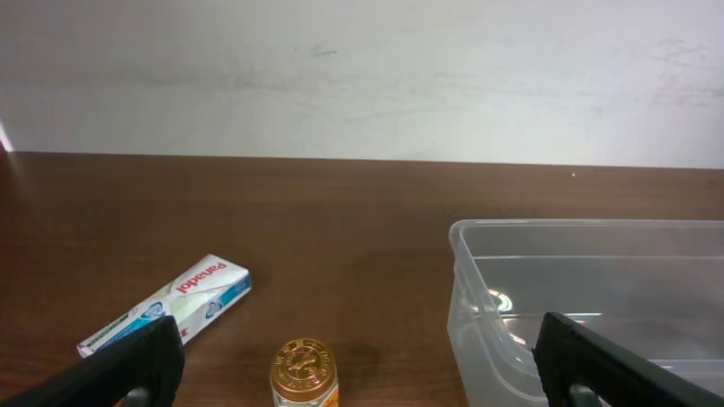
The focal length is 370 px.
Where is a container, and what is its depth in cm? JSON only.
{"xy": [627, 275], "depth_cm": 31.3}
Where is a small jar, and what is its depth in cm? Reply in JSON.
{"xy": [306, 384], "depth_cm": 21.4}
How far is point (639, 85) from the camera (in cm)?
59.8
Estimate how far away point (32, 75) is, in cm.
56.7
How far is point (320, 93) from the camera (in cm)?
59.4
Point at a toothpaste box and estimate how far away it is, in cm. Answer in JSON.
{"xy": [209, 287], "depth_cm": 31.1}
